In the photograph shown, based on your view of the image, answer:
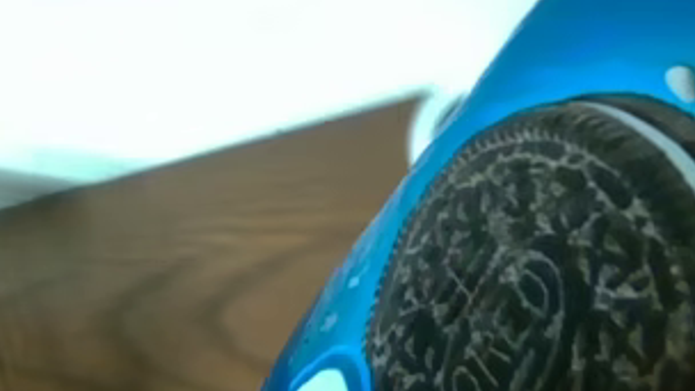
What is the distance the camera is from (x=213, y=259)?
0.402 metres

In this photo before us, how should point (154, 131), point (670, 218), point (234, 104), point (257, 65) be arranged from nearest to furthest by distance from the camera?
point (670, 218) < point (257, 65) < point (234, 104) < point (154, 131)

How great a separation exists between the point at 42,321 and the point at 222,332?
17.7 cm

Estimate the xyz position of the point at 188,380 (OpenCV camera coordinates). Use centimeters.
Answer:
(-8.3, 9.7, 37.9)

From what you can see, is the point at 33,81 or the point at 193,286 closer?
the point at 33,81

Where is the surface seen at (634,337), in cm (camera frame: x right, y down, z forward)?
(2.4, 1.2, 6.3)

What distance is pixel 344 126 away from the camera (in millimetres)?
377

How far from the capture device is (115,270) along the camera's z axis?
0.453 meters

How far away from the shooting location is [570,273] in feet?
0.219

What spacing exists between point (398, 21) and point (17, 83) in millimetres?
193

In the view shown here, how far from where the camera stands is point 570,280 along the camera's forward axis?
66 millimetres

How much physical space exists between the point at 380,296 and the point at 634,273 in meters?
0.026

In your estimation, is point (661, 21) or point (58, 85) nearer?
point (661, 21)

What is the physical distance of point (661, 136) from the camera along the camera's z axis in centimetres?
7.1

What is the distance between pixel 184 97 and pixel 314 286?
10.9cm

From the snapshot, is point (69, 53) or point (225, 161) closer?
point (69, 53)

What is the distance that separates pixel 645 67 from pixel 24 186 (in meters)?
0.492

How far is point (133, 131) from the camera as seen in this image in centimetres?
39.4

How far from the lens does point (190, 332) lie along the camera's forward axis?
0.391m

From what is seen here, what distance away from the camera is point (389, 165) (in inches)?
13.80

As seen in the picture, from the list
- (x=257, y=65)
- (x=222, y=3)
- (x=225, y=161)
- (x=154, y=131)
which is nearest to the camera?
(x=222, y=3)

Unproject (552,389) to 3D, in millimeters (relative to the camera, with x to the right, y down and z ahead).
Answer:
(17, 17, 63)
